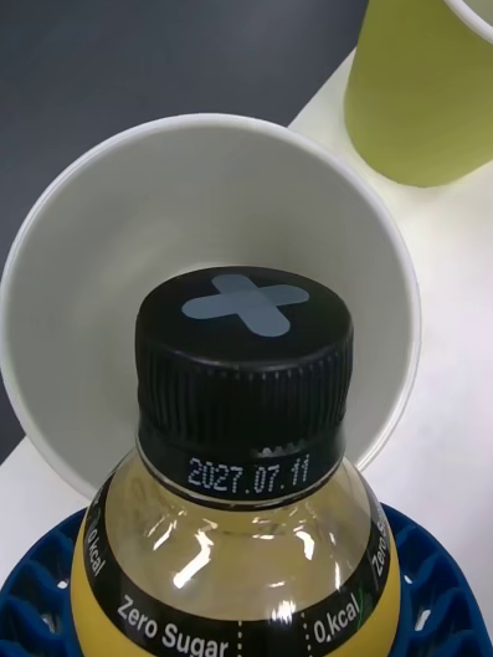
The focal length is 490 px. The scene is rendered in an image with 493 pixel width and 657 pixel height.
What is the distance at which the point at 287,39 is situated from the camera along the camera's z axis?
1.07m

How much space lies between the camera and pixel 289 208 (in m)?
0.31

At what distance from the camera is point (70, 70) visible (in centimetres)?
107.1

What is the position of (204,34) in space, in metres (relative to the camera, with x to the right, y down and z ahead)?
(-0.092, -0.639, 1.072)

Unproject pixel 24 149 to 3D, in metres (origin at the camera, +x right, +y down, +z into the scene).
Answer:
(-0.478, -0.384, 1.046)

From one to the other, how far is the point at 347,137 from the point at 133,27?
32.75 inches

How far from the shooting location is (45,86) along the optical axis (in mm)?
1068

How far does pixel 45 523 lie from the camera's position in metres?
0.44

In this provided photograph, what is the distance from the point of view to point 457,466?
0.47 m

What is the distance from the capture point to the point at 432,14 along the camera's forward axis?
27.4 cm

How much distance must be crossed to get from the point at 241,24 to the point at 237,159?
979 millimetres

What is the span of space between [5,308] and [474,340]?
0.42 m

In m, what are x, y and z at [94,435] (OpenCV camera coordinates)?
(-0.087, 0.062, 0.278)

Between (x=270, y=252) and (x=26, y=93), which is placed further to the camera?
(x=26, y=93)

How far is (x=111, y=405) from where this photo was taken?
0.33 m

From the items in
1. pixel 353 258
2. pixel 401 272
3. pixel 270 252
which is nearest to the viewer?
pixel 401 272

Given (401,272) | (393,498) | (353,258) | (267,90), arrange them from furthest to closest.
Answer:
(267,90)
(393,498)
(353,258)
(401,272)

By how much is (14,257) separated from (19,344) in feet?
0.14

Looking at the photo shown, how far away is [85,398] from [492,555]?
1.347 ft

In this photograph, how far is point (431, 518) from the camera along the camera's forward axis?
1.507 feet

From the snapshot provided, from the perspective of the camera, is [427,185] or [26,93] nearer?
[427,185]

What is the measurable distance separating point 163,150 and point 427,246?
313 mm

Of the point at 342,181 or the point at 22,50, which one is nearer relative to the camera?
the point at 342,181
